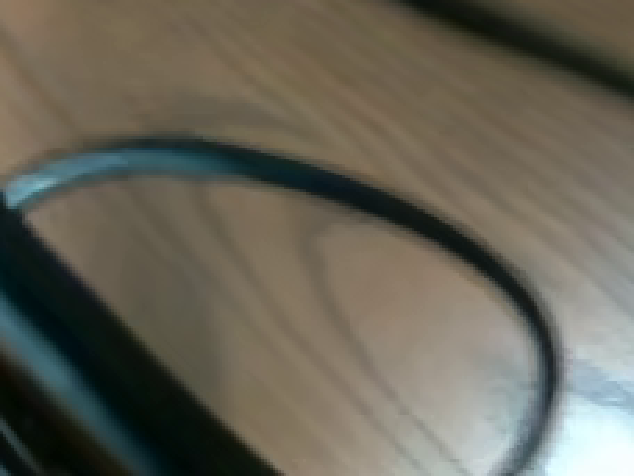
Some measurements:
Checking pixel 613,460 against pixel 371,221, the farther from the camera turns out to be pixel 371,221.
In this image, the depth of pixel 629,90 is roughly 11.6 inches.
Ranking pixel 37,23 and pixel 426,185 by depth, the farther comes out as pixel 37,23.
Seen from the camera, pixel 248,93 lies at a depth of 15.9 inches.
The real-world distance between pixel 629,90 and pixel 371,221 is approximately 4.5 inches.
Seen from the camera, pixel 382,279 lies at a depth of 14.0 inches.
